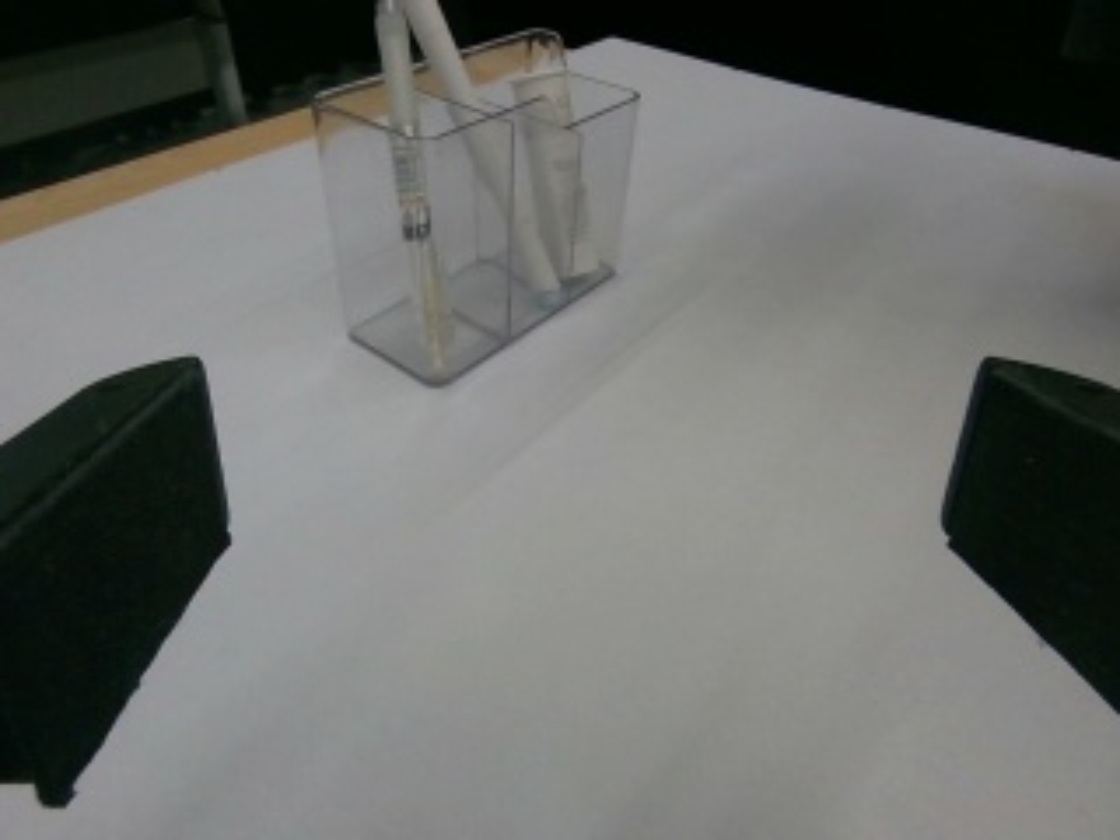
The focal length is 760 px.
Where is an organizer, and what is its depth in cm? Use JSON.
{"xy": [509, 222], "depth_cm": 29.0}
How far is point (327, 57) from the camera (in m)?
2.355
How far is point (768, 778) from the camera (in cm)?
19.1
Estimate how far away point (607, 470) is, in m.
0.274
